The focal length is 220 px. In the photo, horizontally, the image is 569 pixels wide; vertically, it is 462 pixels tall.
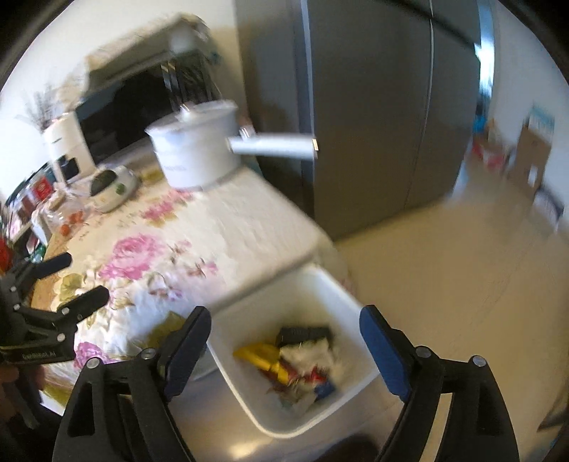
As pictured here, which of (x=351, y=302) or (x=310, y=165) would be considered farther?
(x=310, y=165)

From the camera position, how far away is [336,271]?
1.340ft

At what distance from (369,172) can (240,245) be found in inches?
16.88

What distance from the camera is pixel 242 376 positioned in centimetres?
33.5

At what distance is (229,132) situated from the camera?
0.446 m

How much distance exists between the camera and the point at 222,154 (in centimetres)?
46.0

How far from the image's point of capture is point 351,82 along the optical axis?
1.169ft

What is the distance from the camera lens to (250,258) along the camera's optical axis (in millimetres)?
334

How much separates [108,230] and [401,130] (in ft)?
2.776

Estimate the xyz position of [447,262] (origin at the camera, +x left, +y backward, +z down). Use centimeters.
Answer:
(-59.3, -64.7, 4.4)

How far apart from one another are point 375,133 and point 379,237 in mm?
393

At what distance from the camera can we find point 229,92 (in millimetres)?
760

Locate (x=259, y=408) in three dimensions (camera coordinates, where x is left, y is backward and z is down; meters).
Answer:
(0.039, -0.264, 0.237)

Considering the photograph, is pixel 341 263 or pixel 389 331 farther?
pixel 341 263

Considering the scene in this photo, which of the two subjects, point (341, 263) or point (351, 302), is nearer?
point (351, 302)

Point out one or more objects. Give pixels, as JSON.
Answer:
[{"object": "white plastic bin", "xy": [356, 313]}]

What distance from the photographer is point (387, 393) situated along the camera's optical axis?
41.4 centimetres

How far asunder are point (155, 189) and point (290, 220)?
0.429m
